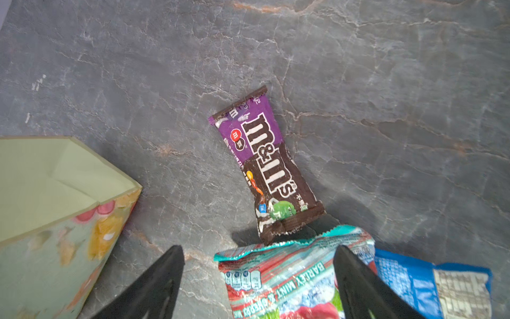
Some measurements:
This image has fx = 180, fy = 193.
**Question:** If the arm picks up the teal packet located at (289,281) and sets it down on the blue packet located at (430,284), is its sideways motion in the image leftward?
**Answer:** no

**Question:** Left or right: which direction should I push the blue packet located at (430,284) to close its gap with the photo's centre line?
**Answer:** left

